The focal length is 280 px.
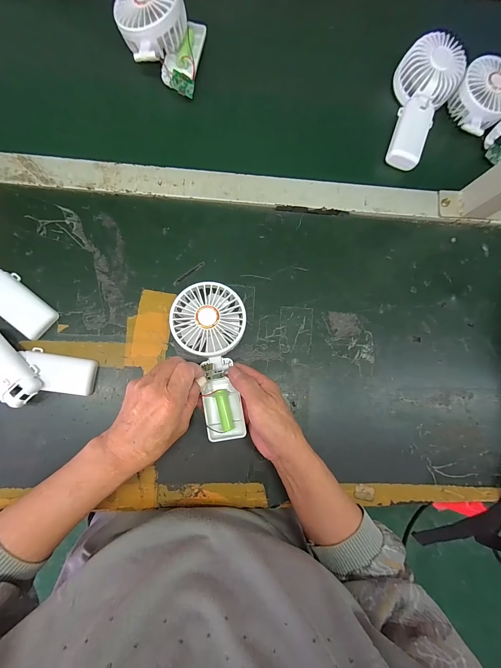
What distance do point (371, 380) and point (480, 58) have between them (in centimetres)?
47.9

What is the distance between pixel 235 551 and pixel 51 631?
0.482 feet

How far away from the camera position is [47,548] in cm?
23.3

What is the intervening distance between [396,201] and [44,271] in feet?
1.596

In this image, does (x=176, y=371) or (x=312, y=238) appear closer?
(x=176, y=371)

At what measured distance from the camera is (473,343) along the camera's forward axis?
1.371 feet

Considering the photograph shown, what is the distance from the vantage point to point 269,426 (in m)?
0.280

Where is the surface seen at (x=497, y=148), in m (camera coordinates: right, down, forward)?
(0.366, -0.273, 0.460)

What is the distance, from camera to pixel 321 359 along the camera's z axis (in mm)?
382

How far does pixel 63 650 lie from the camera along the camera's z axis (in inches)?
6.61

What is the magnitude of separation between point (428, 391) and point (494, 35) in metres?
0.593

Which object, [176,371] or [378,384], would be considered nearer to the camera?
[176,371]

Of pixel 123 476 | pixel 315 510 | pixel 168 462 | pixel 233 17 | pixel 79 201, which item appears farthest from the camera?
pixel 233 17

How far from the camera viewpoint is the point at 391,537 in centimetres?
30.6

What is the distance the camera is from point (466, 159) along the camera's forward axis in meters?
0.473

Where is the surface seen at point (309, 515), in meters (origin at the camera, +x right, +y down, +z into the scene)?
(0.065, 0.203, 0.300)

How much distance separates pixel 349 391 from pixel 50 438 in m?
0.380

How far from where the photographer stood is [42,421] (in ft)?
1.021

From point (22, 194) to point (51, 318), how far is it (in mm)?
165

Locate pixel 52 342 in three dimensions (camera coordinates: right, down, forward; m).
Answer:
(-0.246, 0.013, 0.331)

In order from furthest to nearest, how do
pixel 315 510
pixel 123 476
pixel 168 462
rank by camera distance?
pixel 168 462 > pixel 315 510 > pixel 123 476

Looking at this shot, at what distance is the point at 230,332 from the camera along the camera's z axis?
0.324 metres

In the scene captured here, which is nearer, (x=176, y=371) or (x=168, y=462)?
(x=176, y=371)
